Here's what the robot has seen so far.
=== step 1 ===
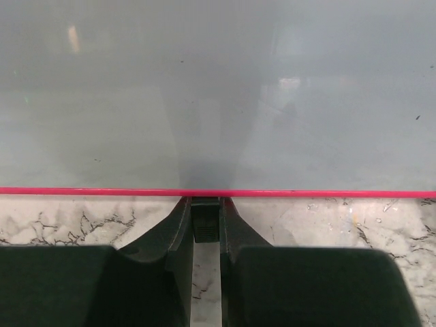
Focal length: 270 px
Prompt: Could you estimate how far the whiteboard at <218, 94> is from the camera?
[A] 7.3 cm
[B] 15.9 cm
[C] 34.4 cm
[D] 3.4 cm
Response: B

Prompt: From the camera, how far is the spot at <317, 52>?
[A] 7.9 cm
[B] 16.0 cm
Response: B

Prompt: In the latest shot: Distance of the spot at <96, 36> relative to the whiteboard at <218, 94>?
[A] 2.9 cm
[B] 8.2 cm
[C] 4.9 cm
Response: B

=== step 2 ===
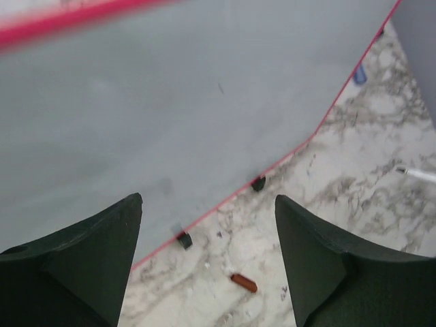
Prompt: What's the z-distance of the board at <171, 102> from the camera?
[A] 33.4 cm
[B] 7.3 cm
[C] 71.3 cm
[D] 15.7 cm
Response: D

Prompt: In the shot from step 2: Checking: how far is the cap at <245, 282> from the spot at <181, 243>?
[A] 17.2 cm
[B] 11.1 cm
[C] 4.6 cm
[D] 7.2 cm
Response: B

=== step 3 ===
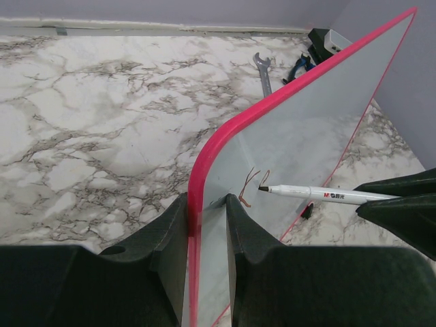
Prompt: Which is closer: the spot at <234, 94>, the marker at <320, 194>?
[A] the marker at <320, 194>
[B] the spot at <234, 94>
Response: A

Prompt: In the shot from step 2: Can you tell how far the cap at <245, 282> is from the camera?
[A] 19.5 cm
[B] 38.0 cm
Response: B

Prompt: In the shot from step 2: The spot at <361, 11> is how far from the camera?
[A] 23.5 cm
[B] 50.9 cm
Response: A

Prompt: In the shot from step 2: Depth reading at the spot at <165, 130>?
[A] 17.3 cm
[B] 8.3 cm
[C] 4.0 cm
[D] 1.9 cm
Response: A

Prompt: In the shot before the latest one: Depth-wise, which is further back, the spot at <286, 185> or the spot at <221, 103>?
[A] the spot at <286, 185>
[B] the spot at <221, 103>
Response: A

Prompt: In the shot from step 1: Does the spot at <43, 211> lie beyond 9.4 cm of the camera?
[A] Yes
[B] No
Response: A

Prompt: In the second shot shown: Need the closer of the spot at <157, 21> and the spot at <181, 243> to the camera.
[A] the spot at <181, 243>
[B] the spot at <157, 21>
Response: B

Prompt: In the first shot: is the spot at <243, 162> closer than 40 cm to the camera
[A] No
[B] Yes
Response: B

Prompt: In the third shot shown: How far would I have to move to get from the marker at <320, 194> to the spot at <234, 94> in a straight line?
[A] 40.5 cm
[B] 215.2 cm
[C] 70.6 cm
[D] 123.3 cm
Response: A

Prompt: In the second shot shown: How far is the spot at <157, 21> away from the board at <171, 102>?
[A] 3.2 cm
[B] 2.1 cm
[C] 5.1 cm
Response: C

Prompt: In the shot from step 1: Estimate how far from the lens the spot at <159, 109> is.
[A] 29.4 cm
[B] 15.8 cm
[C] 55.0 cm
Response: B

